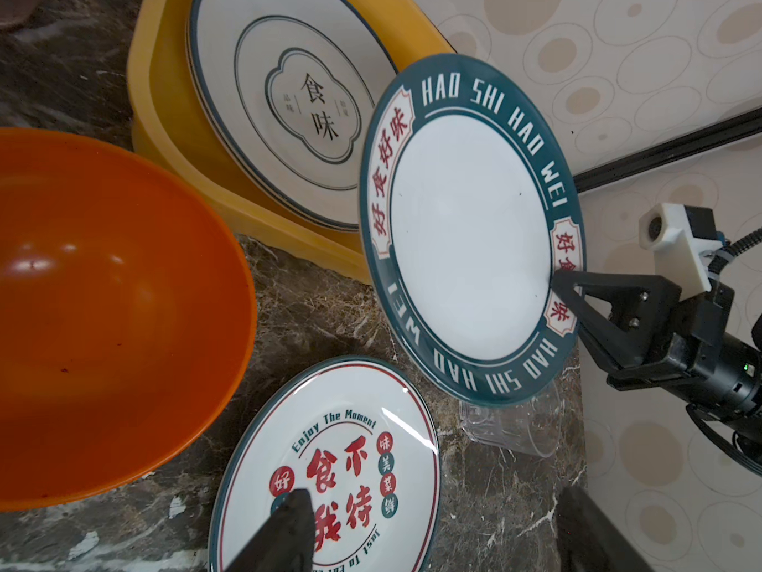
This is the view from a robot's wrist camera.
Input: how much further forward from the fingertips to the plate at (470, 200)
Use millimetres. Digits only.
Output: 178
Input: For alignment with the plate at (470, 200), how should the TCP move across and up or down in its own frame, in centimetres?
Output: 2.6 to the right and 3.4 up
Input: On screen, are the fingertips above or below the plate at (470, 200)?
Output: below
